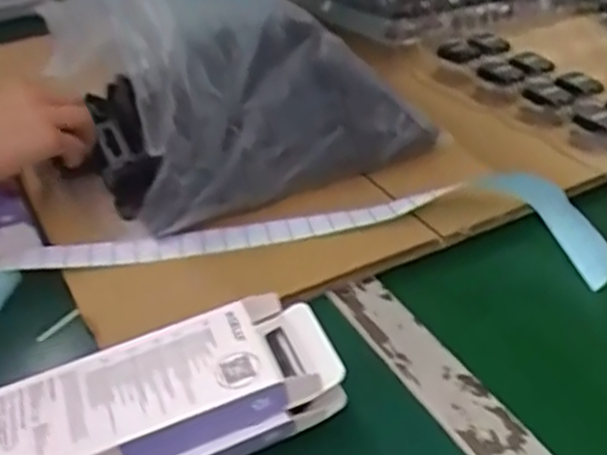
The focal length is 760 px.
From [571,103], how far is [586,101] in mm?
15

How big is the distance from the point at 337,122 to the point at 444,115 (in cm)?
24.6

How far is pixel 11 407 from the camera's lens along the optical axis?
1.318 feet

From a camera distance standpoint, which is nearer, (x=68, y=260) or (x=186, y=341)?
(x=186, y=341)

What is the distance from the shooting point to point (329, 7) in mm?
898

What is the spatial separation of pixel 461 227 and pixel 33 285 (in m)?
0.32

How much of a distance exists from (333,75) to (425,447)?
335mm

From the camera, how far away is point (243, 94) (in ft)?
2.02

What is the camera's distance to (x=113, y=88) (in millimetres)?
702

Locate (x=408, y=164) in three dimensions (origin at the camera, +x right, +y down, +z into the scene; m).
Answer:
(0.093, -0.056, 0.669)

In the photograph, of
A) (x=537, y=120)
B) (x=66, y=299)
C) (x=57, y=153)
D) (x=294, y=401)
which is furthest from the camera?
(x=537, y=120)

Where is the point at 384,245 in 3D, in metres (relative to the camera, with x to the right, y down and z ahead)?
(0.062, 0.014, 0.580)

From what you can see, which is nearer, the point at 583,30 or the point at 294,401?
the point at 294,401

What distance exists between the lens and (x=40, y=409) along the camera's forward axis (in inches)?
15.72

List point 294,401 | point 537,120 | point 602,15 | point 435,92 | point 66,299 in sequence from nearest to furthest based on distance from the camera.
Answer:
point 294,401
point 66,299
point 537,120
point 435,92
point 602,15

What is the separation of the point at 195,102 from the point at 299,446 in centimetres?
25.1

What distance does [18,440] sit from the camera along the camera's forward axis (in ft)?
1.27

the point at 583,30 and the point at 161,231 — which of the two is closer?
the point at 161,231

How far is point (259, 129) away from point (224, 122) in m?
0.04

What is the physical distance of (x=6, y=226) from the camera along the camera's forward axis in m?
0.66

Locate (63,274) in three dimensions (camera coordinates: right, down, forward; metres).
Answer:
(-0.173, 0.034, 0.555)

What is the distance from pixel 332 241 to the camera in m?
0.59

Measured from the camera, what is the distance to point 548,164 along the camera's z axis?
0.70 meters
